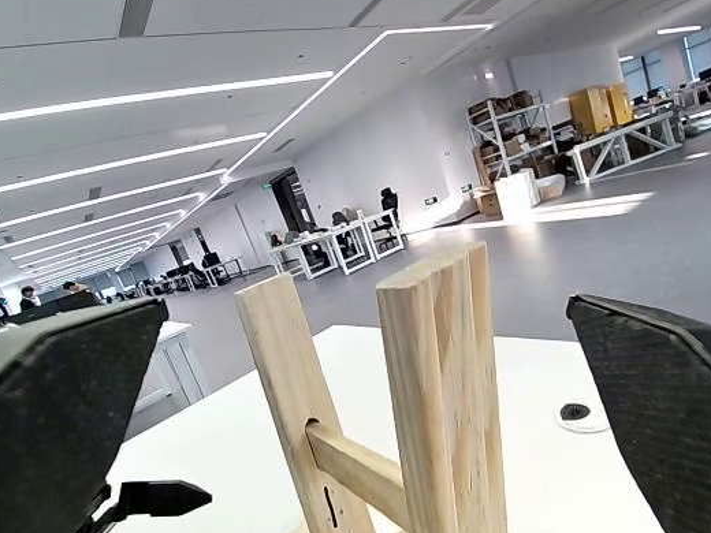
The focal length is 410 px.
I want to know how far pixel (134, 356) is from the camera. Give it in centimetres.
8.3 cm

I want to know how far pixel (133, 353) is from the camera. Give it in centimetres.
8.2 cm

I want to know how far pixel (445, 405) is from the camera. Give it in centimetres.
11.6 cm

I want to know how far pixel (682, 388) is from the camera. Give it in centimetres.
6.5 cm

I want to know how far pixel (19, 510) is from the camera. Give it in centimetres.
5.3 cm

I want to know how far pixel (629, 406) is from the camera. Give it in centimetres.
7.7 cm

